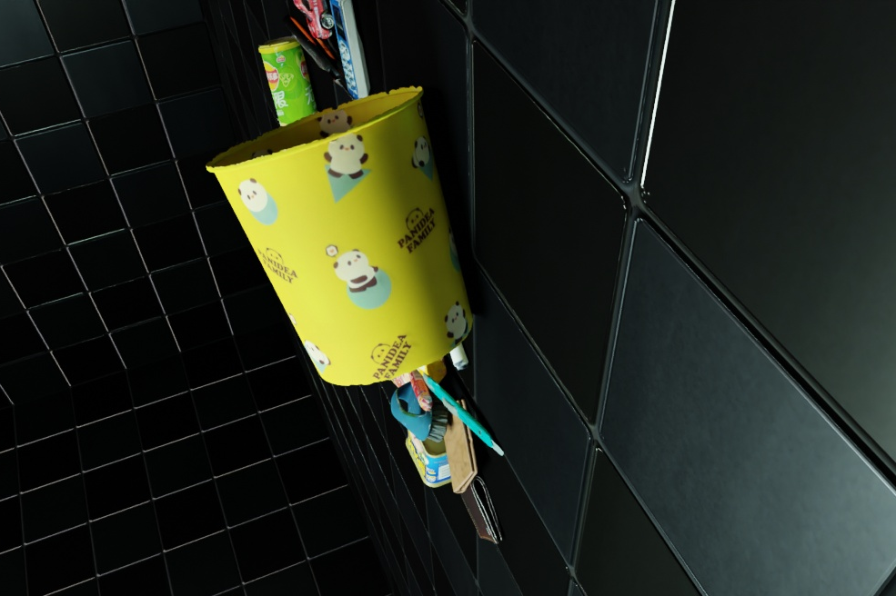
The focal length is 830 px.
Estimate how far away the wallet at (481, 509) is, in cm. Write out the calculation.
Opposite edges: (472, 481), (498, 543)
Actual size parallel to the image plane ≈ 9.6 cm
Size in the image = sqrt((498 - 472)^2 + (543 - 481)^2) = 67 px
Distance from the camera = focal length * actual size / size in the image = 830 * 9.6 / 67 = 118.9 cm
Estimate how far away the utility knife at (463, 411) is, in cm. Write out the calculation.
Opposite edges: (423, 376), (504, 454)
Actual size parallel to the image plane ≈ 14.1 cm
Size in the image = sqrt((504 - 423)^2 + (454 - 376)^2) = 112 px
Distance from the camera = focal length * actual size / size in the image = 830 * 14.1 / 112 = 104.5 cm
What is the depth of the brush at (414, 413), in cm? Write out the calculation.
Opposite edges: (390, 397), (444, 432)
Actual size parallel to the image plane ≈ 9.0 cm
Size in the image = sqrt((444 - 390)^2 + (432 - 397)^2) = 64 px
Distance from the camera = focal length * actual size / size in the image = 830 * 9.0 / 64 = 116.7 cm
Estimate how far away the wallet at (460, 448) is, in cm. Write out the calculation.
Opposite edges: (452, 413), (465, 491)
Actual size parallel to the image plane ≈ 10.7 cm
Size in the image = sqrt((465 - 452)^2 + (491 - 413)^2) = 79 px
Distance from the camera = focal length * actual size / size in the image = 830 * 10.7 / 79 = 112.4 cm
